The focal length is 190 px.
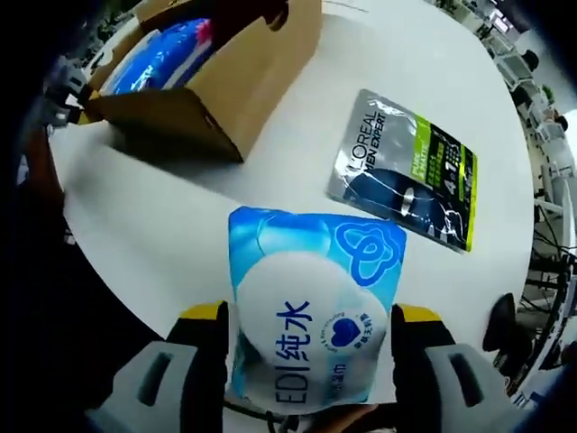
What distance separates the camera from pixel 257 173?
0.145 metres

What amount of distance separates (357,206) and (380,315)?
0.299 feet

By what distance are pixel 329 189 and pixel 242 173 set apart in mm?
71

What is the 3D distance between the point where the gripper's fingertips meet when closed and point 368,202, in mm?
82

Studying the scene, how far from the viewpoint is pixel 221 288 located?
14.0 centimetres

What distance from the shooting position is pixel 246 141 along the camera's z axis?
5.07 inches

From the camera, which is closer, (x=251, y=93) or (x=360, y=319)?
(x=360, y=319)

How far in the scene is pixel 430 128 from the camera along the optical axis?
0.148m

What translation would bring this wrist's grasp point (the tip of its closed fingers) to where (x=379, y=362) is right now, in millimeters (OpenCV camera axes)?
(65, 84, 10)

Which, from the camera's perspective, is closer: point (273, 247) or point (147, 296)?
point (273, 247)

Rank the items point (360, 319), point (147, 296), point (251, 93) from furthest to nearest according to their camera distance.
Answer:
point (147, 296) > point (251, 93) > point (360, 319)

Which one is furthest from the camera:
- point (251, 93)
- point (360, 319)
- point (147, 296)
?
point (147, 296)

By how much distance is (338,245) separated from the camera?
71 millimetres

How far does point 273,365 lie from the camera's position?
63 mm

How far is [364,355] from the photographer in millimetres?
65

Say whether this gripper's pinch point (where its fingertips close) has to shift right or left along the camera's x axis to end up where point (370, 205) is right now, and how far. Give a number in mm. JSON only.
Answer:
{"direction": "right", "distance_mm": 43}

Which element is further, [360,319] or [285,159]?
[285,159]

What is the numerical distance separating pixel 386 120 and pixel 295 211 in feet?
0.394

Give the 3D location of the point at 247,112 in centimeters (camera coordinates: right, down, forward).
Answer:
(-3.6, -7.2, 10.8)

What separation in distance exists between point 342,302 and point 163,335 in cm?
20.0

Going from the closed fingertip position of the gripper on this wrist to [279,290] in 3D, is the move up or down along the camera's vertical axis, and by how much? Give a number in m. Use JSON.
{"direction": "up", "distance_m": 0.029}

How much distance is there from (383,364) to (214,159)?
0.253 metres

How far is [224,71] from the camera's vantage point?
0.065 m

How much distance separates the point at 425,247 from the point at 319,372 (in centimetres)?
13.8

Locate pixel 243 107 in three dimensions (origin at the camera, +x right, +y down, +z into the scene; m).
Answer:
(-0.037, -0.072, 0.101)

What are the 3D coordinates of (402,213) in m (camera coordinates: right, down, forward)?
(0.083, -0.006, 0.142)

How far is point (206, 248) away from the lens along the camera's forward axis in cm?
14.2
